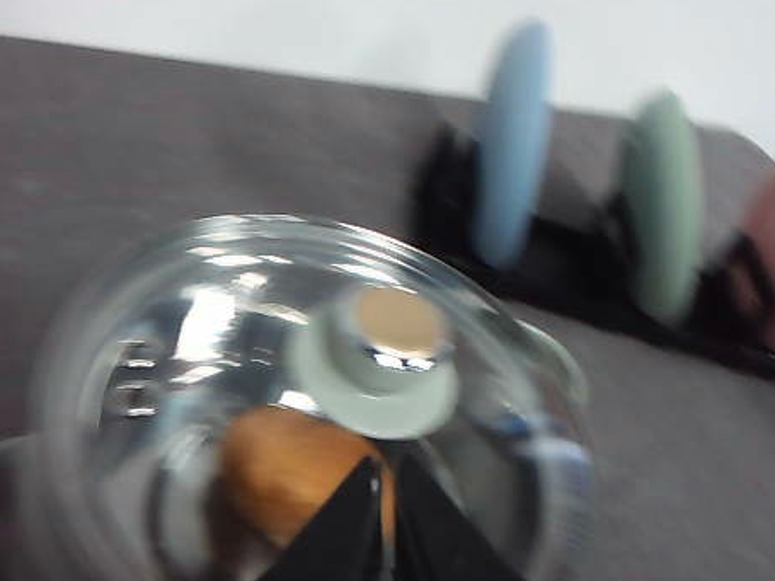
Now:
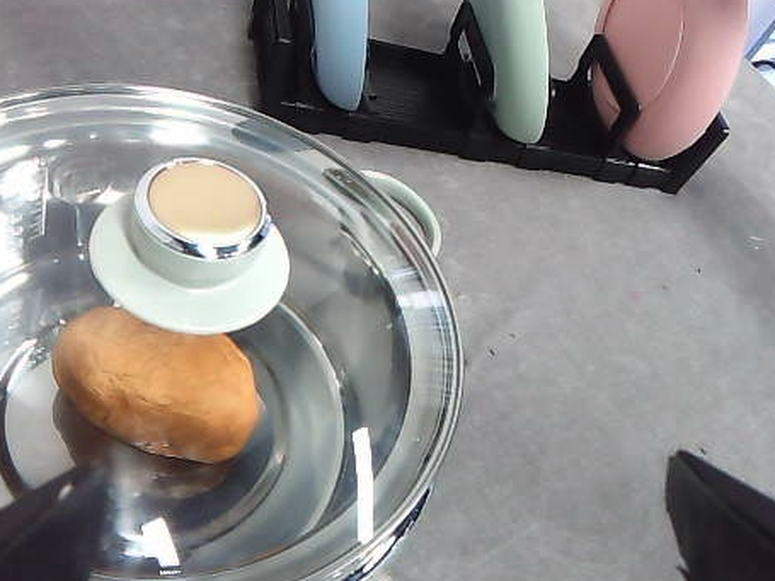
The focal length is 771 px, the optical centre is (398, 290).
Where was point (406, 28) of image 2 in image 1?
[556, 207]
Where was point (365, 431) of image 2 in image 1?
hidden
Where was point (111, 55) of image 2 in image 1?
[297, 198]
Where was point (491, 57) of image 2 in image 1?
[640, 241]
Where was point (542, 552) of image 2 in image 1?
out of view
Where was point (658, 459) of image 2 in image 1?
out of view
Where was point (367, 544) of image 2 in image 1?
out of view
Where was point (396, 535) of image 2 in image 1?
out of view
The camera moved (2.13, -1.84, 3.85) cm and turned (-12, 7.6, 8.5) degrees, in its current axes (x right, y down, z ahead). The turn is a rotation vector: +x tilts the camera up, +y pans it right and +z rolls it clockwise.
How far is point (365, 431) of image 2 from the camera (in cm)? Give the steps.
Same point in image 1: hidden, so can't triangulate
Depth by eye ≈ 39.7 cm
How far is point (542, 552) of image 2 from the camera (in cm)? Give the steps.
Same point in image 1: out of view, so can't triangulate
Depth by eye ≈ 45.7 cm
